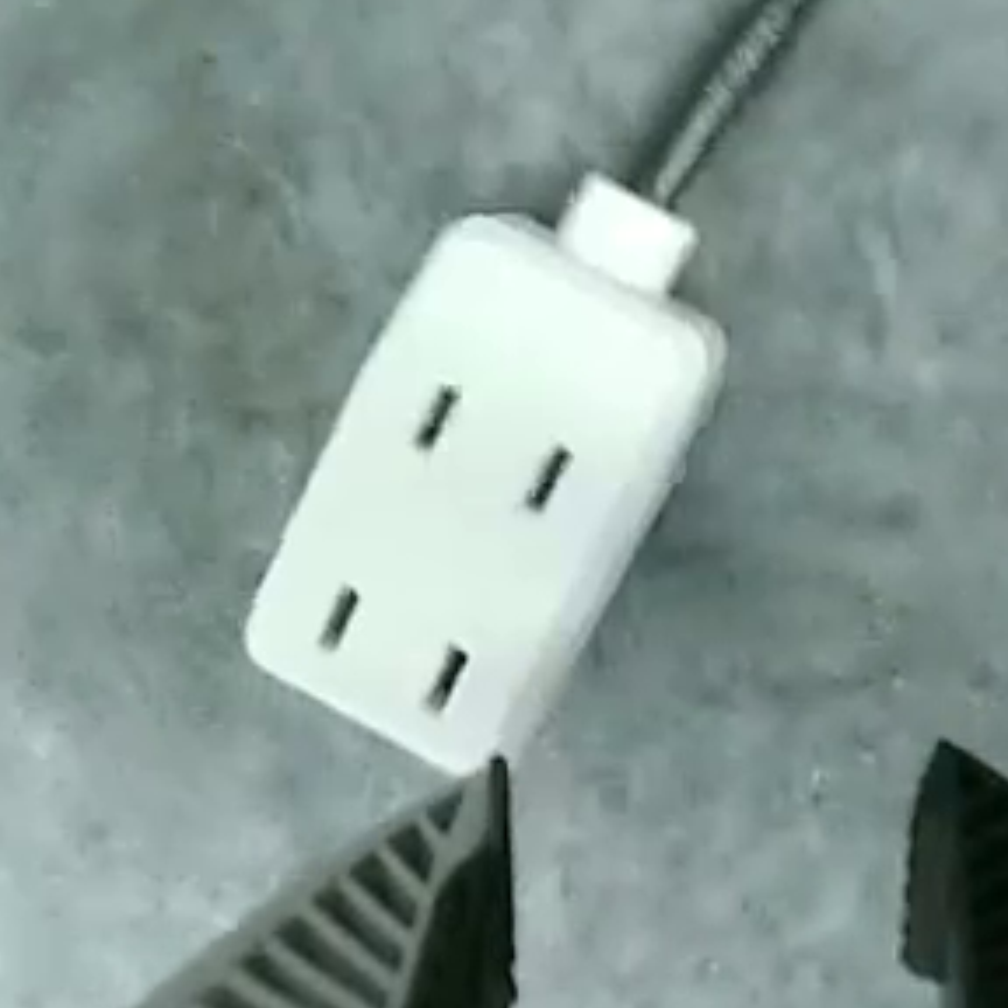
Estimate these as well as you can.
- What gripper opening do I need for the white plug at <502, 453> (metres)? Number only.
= 0.032
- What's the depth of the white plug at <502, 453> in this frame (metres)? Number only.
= 0.154
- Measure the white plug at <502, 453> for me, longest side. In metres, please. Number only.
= 0.061
